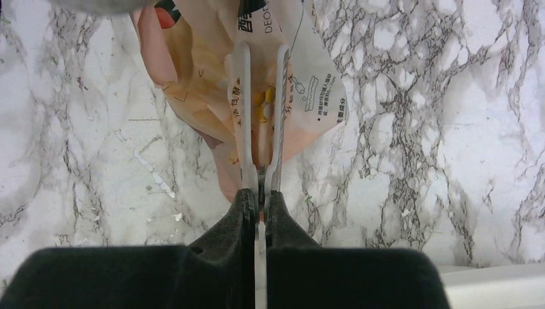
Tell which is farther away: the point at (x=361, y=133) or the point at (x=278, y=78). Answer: point at (x=361, y=133)
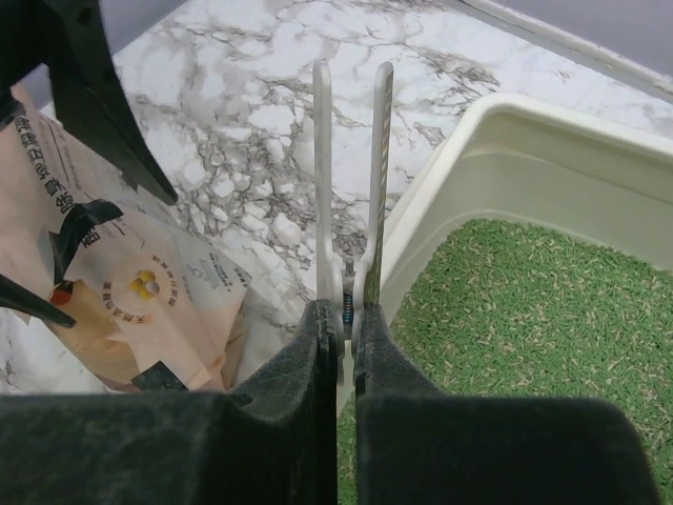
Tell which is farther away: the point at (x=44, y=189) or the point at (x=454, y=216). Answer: point at (x=454, y=216)
